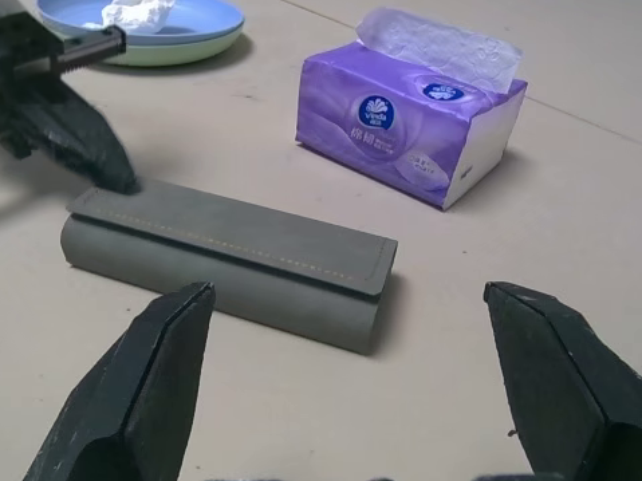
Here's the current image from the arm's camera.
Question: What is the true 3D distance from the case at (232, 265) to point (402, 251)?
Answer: They're about 102 millimeters apart.

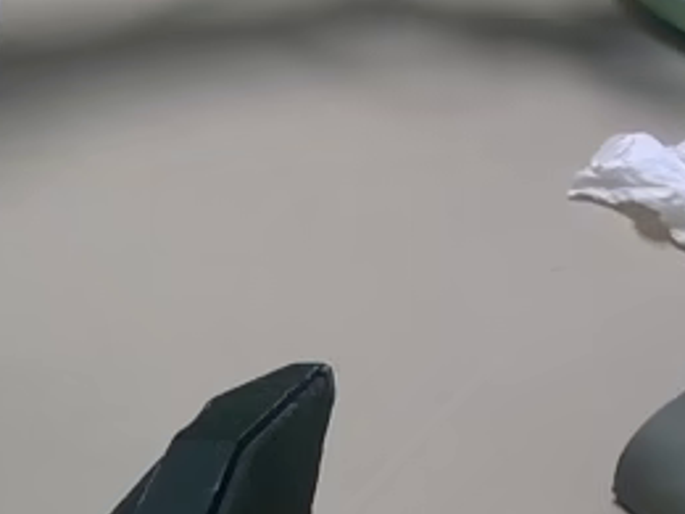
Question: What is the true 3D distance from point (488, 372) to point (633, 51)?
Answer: They're about 219 millimeters apart.

